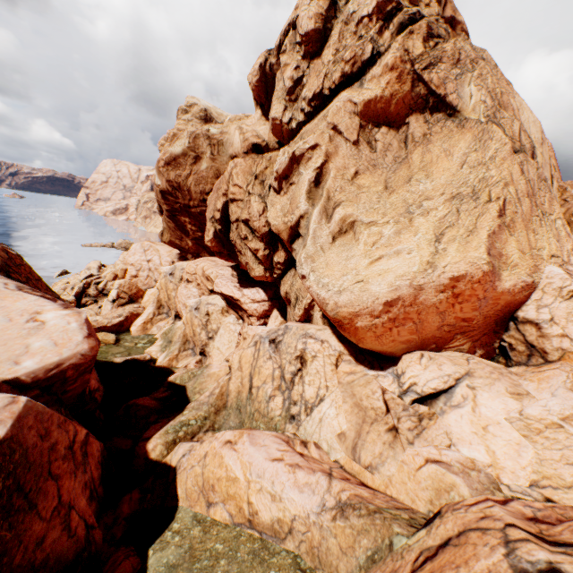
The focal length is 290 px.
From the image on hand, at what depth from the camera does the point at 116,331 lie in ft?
121

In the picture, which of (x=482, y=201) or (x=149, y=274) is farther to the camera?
(x=149, y=274)

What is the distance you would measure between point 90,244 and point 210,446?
3355 inches

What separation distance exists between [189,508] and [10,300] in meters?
12.3

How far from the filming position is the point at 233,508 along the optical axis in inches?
420

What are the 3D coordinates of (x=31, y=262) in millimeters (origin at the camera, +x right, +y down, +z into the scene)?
(-51843, -4829, 58312)

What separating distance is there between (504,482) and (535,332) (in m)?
7.53

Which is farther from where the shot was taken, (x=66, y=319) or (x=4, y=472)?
(x=66, y=319)

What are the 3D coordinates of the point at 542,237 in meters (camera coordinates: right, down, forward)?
(13.83, -2.64, 15.50)

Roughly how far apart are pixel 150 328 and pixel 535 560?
40.1 m

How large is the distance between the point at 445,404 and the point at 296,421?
696cm

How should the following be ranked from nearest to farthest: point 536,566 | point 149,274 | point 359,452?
1. point 536,566
2. point 359,452
3. point 149,274

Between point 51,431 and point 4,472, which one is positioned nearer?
point 4,472

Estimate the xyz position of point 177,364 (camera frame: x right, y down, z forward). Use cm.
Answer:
(-1115, 803, 2938)

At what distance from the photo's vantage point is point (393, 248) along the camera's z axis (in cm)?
1364

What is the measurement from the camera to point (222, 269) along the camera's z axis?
1114 inches

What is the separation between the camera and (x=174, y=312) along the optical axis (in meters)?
37.2

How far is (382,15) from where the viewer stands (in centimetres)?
1673

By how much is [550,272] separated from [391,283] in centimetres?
902

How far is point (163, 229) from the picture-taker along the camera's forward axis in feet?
122

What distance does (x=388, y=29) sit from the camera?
16.9 m

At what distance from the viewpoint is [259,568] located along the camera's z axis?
880cm

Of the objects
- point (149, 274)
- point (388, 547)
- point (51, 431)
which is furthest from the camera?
point (149, 274)
